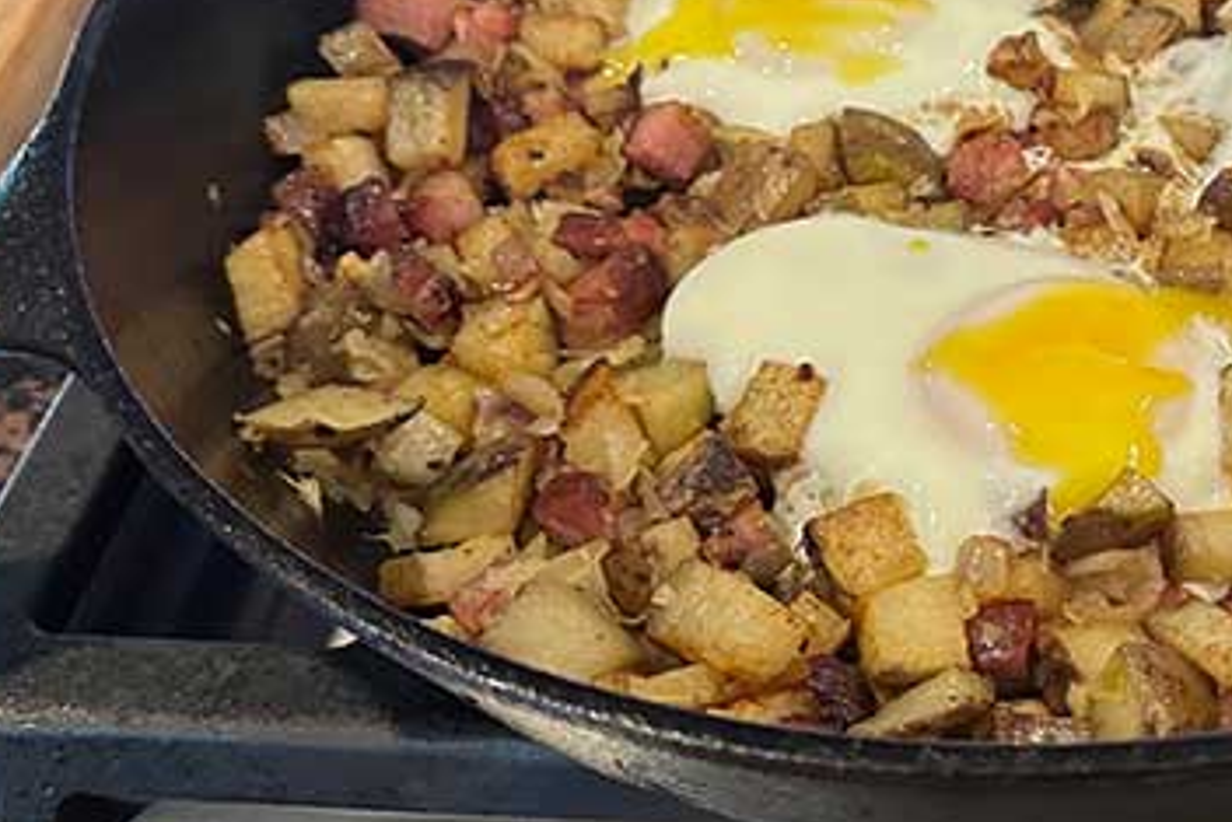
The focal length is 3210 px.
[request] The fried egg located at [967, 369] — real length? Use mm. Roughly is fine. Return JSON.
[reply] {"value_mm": 94}
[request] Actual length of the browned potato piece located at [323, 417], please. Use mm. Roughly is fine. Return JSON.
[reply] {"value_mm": 27}
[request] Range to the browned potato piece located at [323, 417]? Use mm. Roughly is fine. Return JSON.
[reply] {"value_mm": 530}
